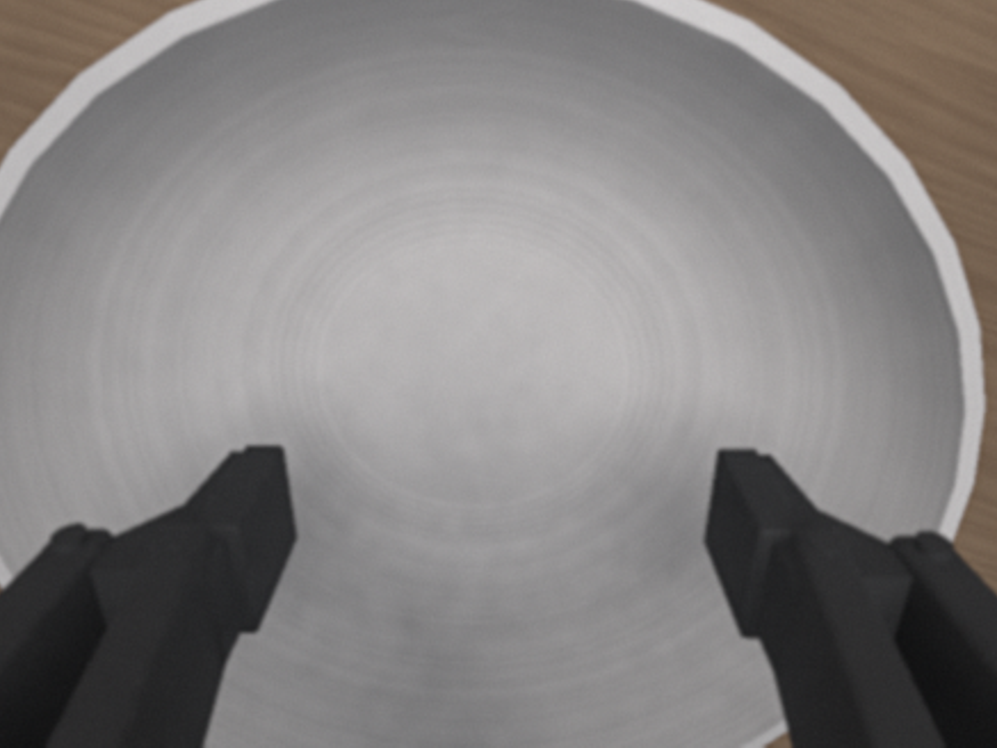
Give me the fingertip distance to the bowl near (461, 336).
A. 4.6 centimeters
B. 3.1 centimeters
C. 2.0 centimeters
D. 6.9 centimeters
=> A
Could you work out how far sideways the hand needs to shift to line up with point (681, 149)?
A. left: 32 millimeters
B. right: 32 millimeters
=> B
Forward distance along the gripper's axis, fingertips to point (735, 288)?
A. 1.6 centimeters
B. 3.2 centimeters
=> B
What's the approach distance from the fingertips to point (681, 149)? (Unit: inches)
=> 1.0 inches
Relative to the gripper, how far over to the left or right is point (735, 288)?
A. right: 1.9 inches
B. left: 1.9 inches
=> A
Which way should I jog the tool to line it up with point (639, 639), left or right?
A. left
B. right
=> B
